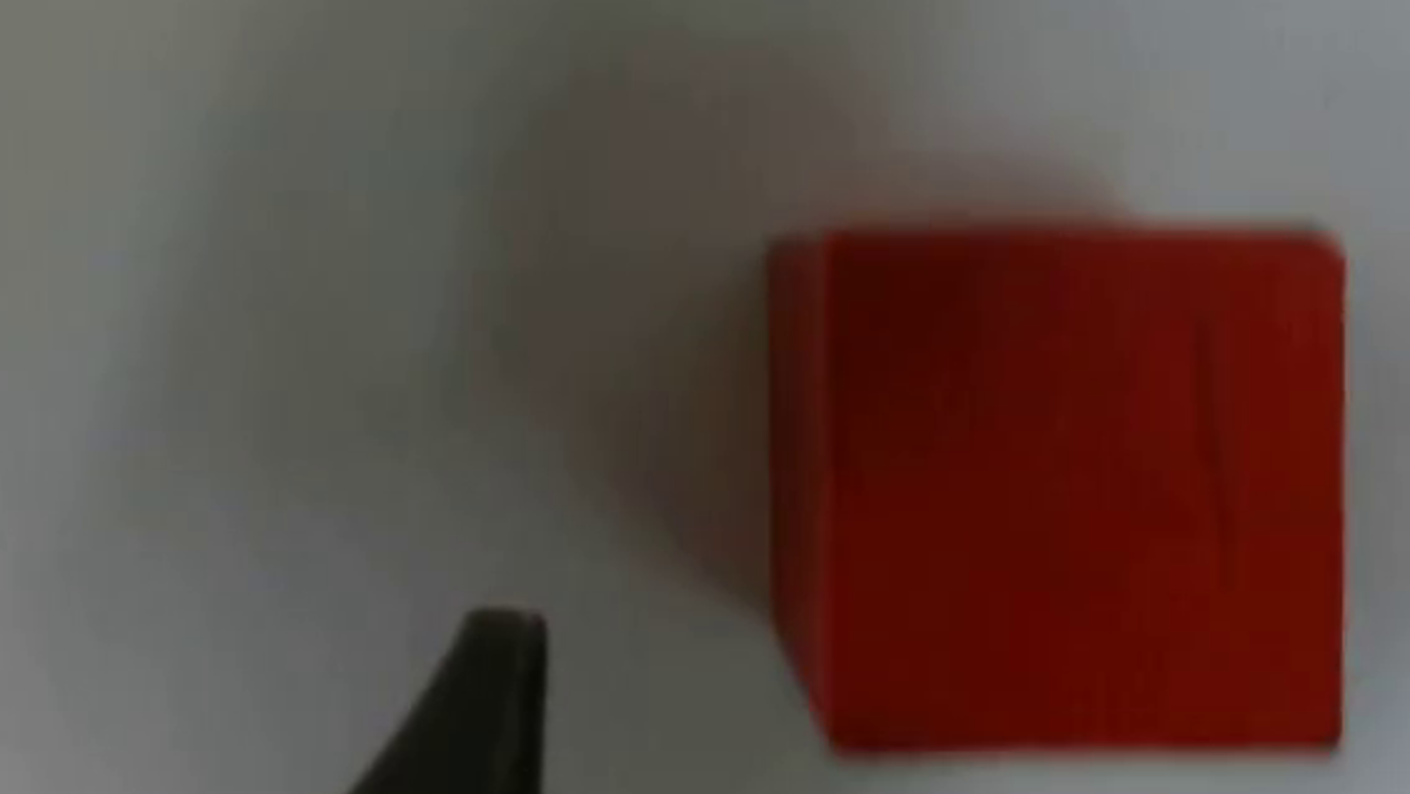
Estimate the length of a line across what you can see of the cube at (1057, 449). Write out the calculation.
Actual size ≈ 5.0 cm
Edges: (1056, 226), (1060, 749)
Size in the image = √((1060 − 1056)² + (749 − 226)²) = 523 px
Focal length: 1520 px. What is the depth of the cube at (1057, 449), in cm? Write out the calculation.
Distance = focal length × actual size ÷ size in the image = 1520 × 5.0 ÷ 523 = 14.5 cm
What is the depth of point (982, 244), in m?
0.15
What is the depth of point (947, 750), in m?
0.15
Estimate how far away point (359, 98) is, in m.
0.20
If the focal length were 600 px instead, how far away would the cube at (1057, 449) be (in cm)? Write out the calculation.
Distance = focal length × actual size ÷ size in the image = 600 × 5.0 ÷ 523 = 5.7 cm
